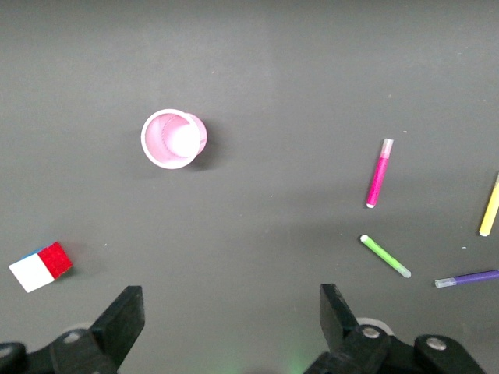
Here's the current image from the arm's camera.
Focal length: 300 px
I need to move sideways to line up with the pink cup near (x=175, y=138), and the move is 13.0 cm to the left.
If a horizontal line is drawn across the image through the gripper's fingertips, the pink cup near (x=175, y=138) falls above it.
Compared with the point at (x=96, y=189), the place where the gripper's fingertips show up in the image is lower.
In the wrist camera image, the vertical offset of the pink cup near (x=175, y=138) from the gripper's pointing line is 12.3 cm up.
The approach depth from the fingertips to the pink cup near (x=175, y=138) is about 39.8 cm.
